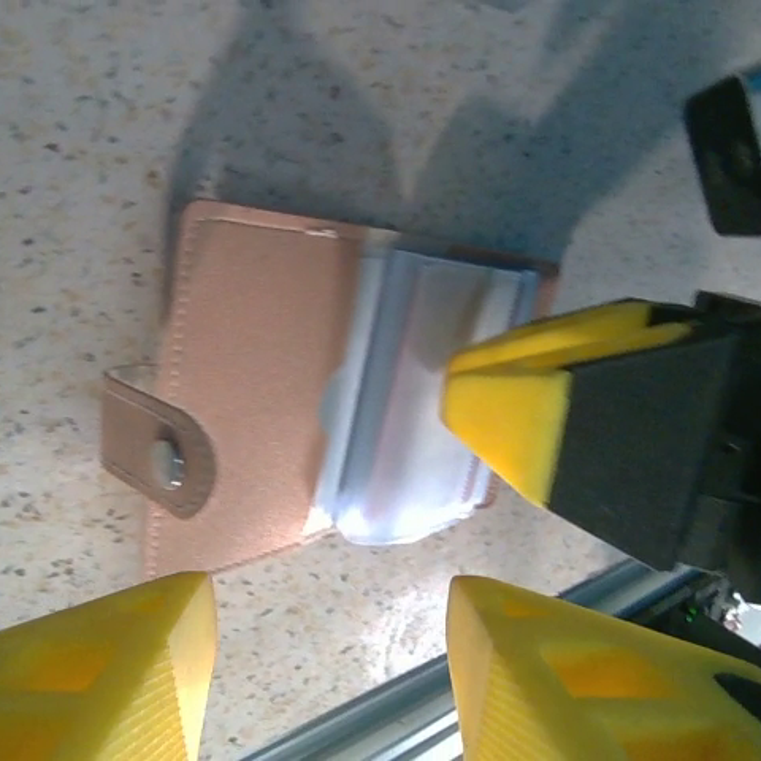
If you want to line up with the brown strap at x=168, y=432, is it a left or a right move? left
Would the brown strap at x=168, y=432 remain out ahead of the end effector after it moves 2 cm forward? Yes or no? yes
